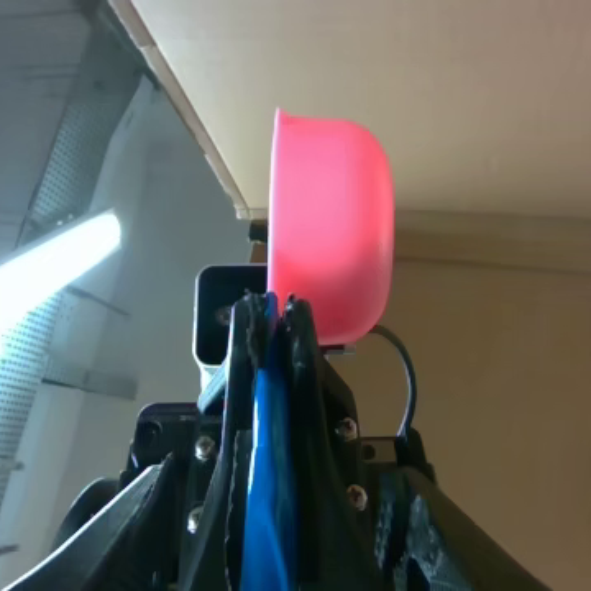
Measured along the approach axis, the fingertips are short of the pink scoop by 2.1 in.
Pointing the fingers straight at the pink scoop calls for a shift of 0.2 in right and 1.0 in up.
